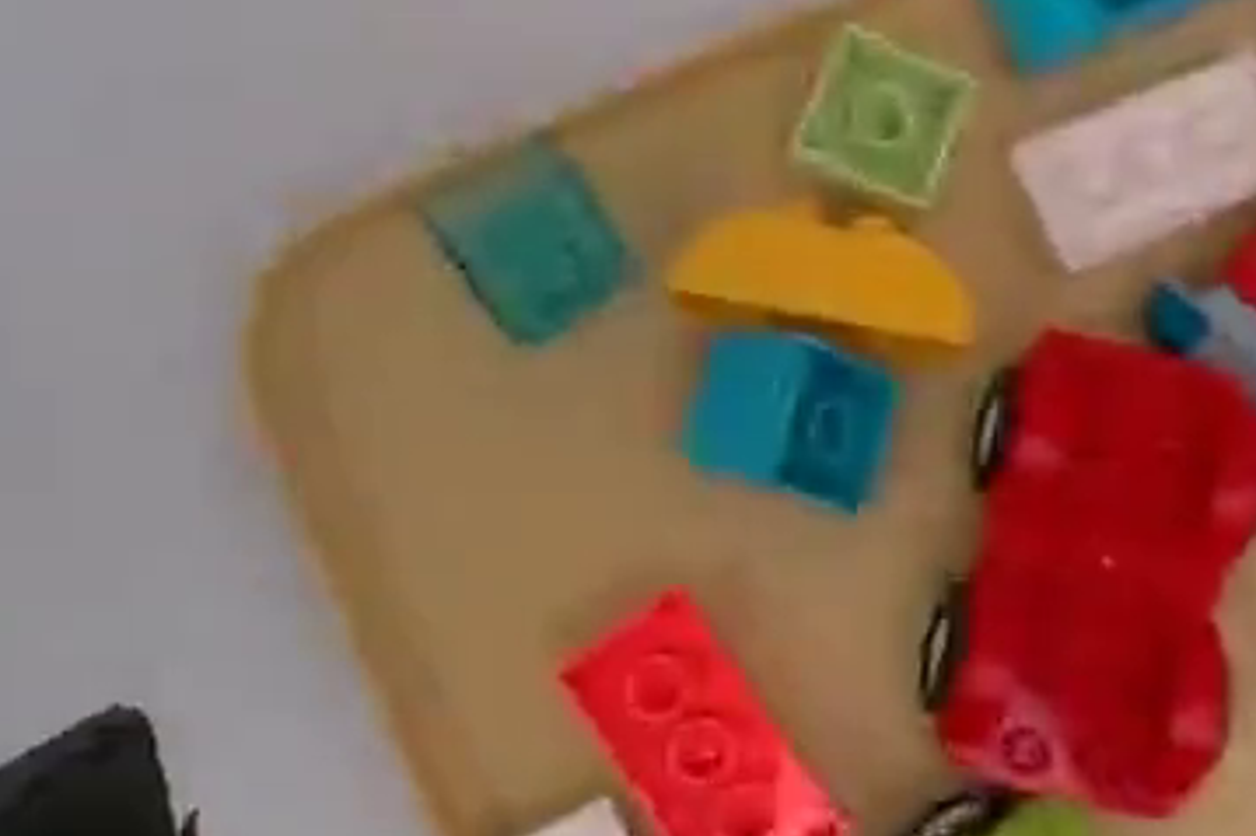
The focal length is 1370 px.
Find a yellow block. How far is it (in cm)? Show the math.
Position in the image: (823, 285)
Endpoints: (687, 243), (975, 302)
Apparent size = √((975 - 687)² + (302 - 243)²) = 294 px
Physical size ≈ 6.2 cm
Depth = focal length · physical size / apparent size = 1370 · 6.2 / 294 = 28.9 cm
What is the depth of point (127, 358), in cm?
30.6
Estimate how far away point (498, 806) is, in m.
0.29
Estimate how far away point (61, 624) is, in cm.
29.5
